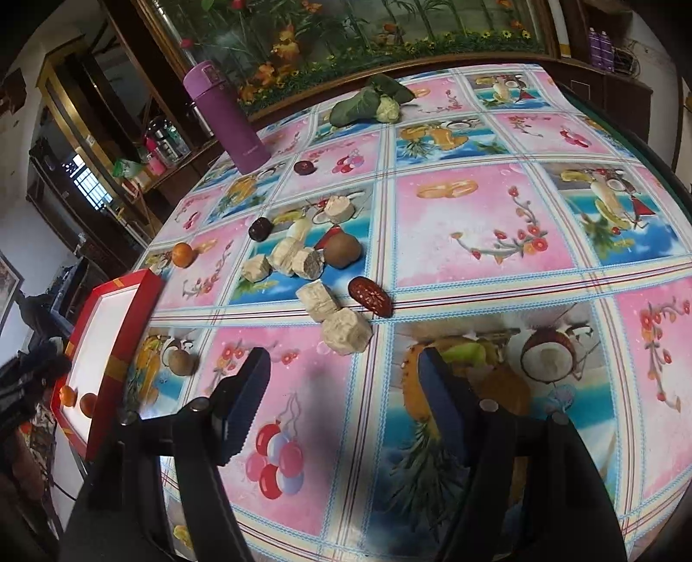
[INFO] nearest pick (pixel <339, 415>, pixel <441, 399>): pixel <441, 399>
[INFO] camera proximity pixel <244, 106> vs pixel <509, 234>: pixel <509, 234>
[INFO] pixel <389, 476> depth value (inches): 4
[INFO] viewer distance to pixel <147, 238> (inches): 73
